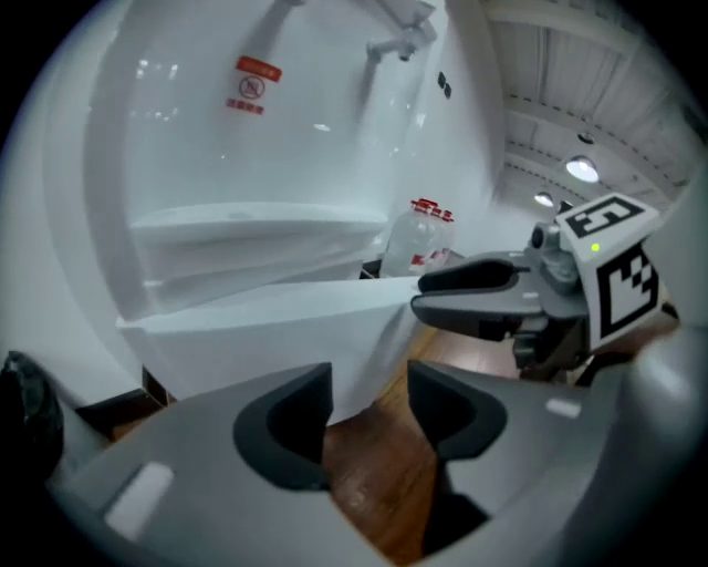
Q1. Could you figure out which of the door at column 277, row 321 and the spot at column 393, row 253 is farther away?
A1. spot at column 393, row 253

